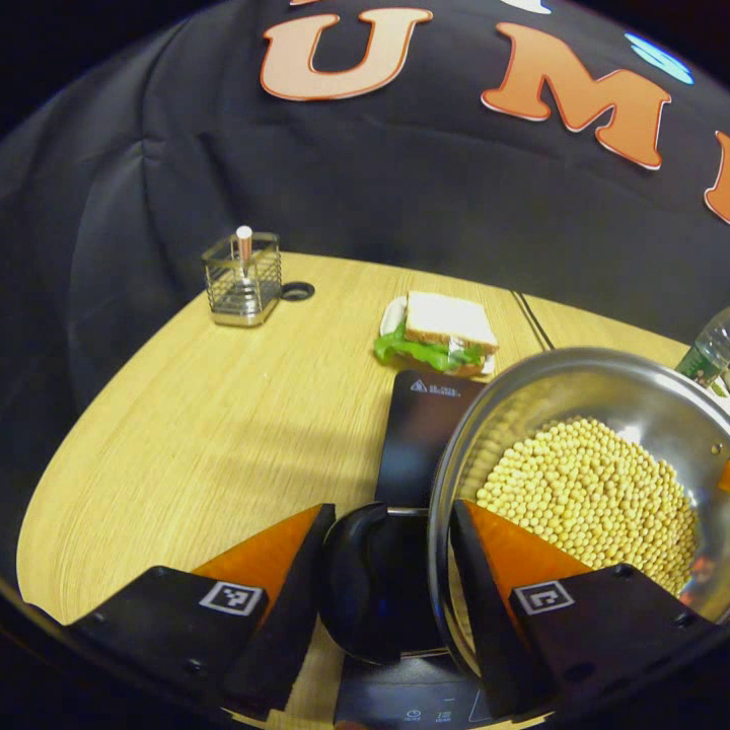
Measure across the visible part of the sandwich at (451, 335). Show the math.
Physical size ~ 11.5 cm
Endpoints: (397, 325), (497, 344)
Apparent size = sqrt((497 - 397)**2 + (344 - 325)**2) = 102 px
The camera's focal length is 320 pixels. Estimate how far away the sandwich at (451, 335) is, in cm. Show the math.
Depth = focal length * physical size / apparent size = 320 * 11.5 / 102 = 36.1 cm
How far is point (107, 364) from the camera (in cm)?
46.2
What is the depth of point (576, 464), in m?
0.197
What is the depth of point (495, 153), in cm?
40.1
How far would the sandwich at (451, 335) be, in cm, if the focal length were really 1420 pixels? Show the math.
Depth = focal length * physical size / apparent size = 1420 * 11.5 / 102 = 160.1 cm
